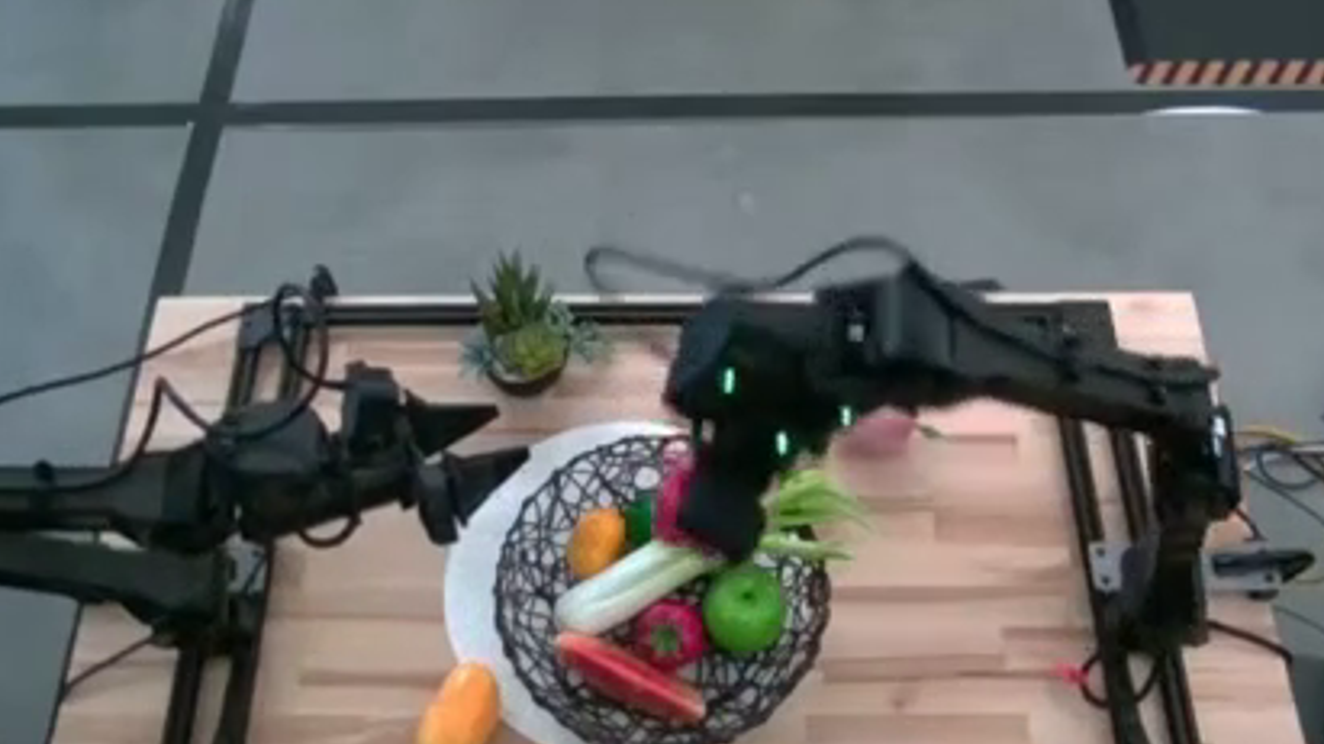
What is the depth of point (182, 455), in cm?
76.3
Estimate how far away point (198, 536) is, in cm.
74.8
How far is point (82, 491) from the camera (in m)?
0.74
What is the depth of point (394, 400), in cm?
76.6
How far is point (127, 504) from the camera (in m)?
0.74
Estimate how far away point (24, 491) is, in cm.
73.3
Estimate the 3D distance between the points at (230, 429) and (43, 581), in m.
0.28
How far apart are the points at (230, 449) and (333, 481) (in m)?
0.10
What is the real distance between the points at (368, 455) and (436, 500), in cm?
7.4
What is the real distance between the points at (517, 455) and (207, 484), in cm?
23.0
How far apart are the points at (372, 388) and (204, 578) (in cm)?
30.0
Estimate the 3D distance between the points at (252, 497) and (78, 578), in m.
0.24
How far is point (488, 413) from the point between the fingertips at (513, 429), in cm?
3.9
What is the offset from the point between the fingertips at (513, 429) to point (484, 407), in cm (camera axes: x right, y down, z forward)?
-2.7, -2.0, 2.1
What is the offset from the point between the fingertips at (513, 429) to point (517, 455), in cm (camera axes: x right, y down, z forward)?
0.8, 2.1, -3.8
